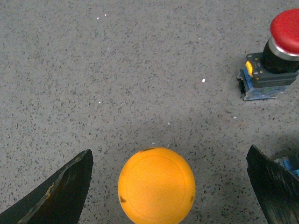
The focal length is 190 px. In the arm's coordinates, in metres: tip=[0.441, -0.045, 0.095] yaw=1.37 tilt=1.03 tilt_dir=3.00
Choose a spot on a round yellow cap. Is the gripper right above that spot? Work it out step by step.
Round yellow cap: at (156, 185)
Going straight down, the gripper lands at: (165, 154)
Error right in the image ≈ -0.005 m
Error up in the image ≈ -0.017 m
Image right, in the arm's axes = (cos(yaw), sin(yaw)) = (cos(1.37), sin(1.37)) = (0.199, 0.980)
Image up, in the arm's axes = (-sin(yaw), cos(yaw)) = (-0.980, 0.199)
Move = error right · image right + error up · image up = -0.005 · (0.199, 0.980) + (-0.017) · (-0.980, 0.199) = (0.016, -0.008) m
Goal = tip + move = (0.441, -0.045) + (0.016, -0.008) = (0.457, -0.053) m
Length of the move = √(0.016² + (-0.008)²) = 0.018 m
Lined up (within 0.02 m)? 0.018 < 0.02, so yes
